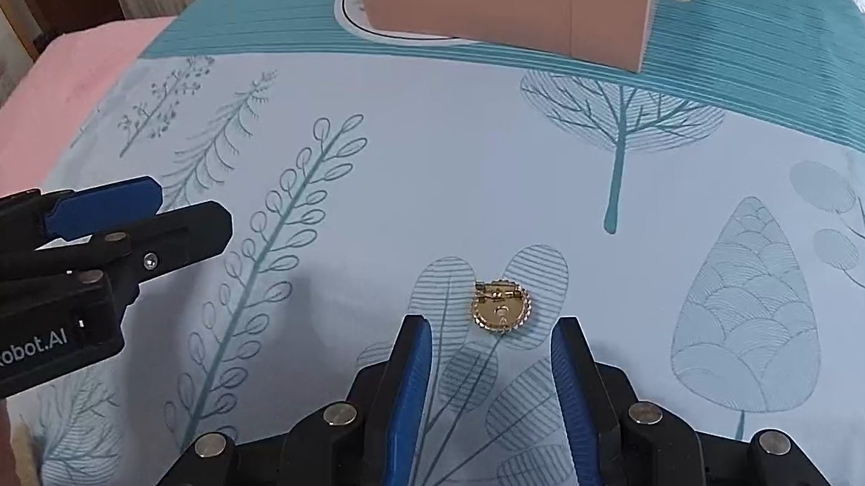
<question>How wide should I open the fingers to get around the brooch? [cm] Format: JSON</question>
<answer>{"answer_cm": 1.9}</answer>
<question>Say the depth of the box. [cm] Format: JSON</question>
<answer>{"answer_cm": 20.8}</answer>
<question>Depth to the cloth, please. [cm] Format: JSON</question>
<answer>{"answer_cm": 16.1}</answer>
